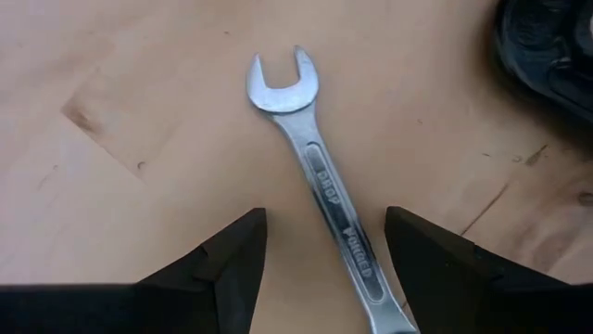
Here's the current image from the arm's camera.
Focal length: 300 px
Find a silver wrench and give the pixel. (314, 176)
